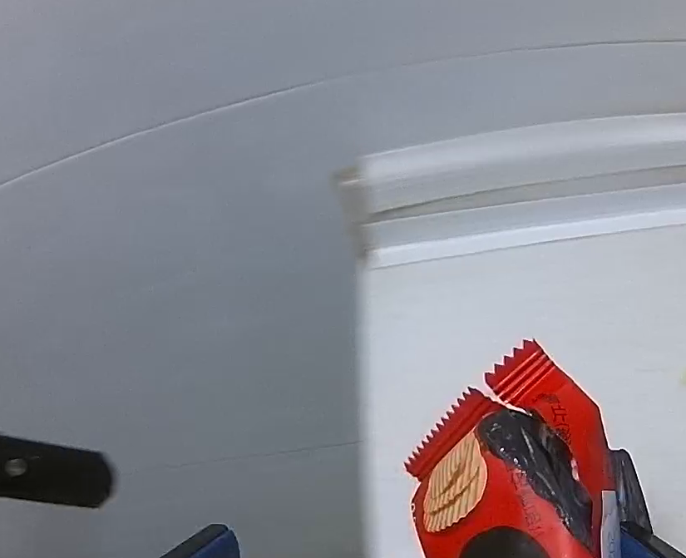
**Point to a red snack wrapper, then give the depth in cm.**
(520, 548), 9.6 cm

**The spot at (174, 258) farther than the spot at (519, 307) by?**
7.1 cm

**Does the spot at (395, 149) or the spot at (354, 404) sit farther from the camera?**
the spot at (354, 404)

